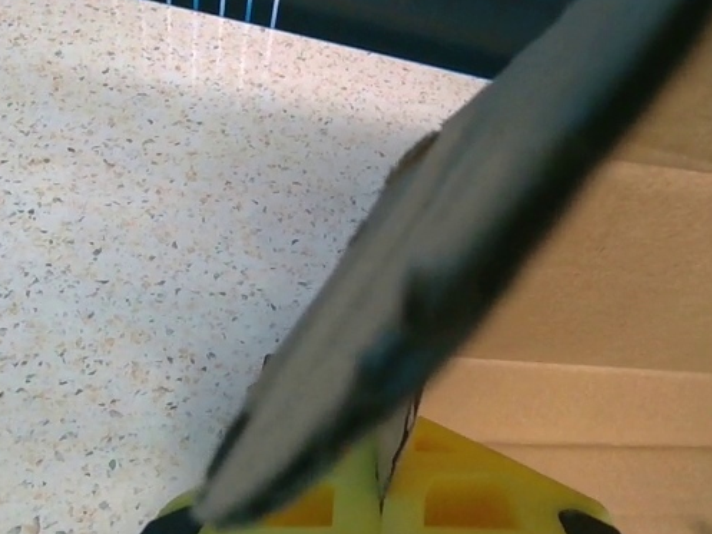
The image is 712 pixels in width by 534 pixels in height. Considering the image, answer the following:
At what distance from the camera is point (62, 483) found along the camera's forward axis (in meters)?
0.20

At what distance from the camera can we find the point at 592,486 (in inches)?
9.78

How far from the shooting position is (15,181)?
26.7 centimetres

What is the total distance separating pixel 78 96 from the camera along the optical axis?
12.04 inches

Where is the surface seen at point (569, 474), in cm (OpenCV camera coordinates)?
(9.5, 9.3, 24.8)

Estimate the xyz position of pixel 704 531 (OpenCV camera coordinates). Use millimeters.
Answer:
(157, 119, 249)

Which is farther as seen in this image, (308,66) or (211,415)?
(308,66)

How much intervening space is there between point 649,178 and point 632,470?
0.596ft

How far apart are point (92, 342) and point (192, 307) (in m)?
0.04

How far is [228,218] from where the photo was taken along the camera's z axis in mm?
286

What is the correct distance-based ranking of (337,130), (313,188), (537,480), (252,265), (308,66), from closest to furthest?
(537,480) → (252,265) → (313,188) → (337,130) → (308,66)

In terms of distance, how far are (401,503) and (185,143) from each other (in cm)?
27.7

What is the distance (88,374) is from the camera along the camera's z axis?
22.7 cm

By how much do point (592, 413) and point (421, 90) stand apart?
0.25 meters

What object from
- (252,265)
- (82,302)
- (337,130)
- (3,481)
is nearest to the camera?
(3,481)

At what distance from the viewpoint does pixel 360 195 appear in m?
0.32

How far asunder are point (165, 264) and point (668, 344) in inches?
8.39

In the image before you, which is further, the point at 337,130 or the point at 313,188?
the point at 337,130

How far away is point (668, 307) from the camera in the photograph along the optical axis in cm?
17.5

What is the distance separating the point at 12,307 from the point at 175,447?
0.298 ft

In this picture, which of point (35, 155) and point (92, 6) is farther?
point (92, 6)

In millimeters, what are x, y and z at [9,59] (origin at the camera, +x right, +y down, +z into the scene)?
(-193, -116, 309)

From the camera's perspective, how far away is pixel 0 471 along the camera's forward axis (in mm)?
201
